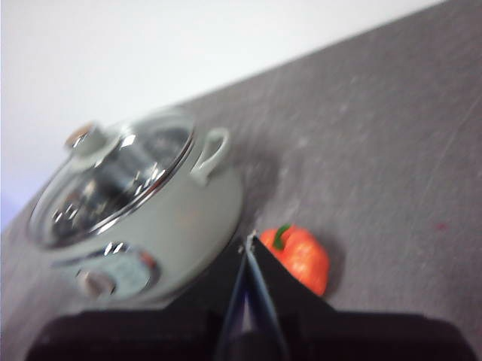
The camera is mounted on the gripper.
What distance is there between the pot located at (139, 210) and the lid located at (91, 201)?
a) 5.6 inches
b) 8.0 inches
b

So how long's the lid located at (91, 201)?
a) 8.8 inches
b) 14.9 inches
a

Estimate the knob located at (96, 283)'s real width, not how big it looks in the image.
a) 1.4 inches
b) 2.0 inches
a

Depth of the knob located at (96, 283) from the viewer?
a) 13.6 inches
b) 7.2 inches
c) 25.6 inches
a

